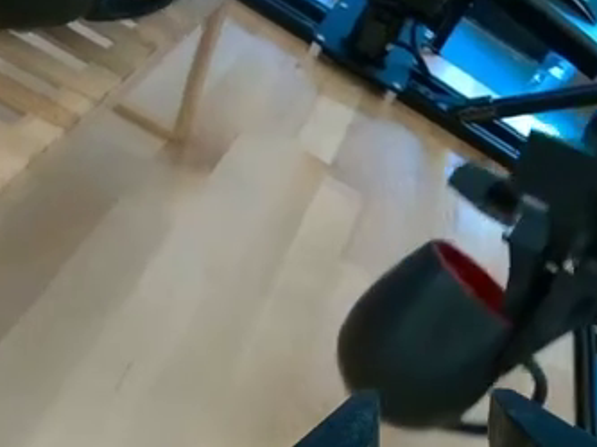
- fingertips to the red-lined dark mug at pixel column 427, row 331 along approach axis (cm): 21.7
